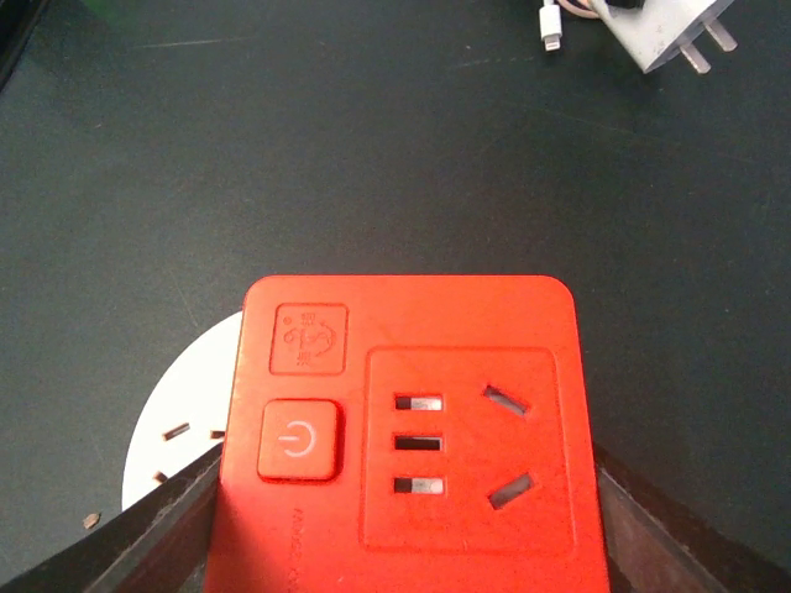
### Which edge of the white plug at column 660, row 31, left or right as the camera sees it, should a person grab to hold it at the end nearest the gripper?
left

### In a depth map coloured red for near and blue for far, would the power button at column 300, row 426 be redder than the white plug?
yes

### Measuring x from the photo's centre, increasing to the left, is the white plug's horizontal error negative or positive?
negative

